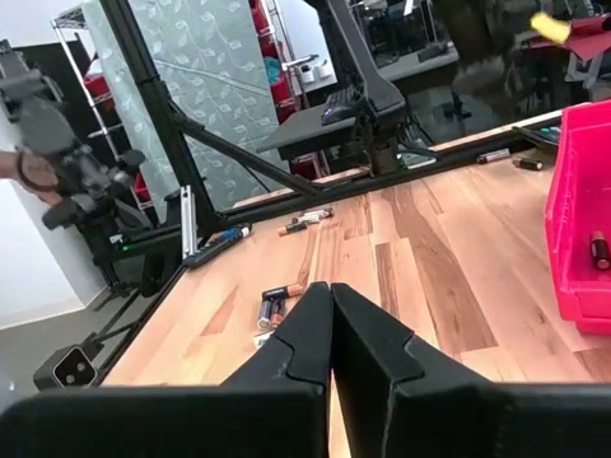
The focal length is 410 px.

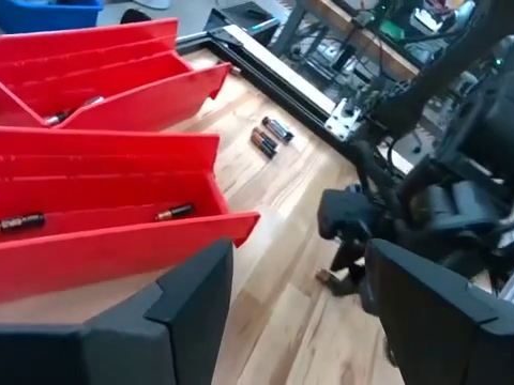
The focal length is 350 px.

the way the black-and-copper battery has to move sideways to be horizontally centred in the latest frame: right.
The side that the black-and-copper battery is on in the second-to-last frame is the right.
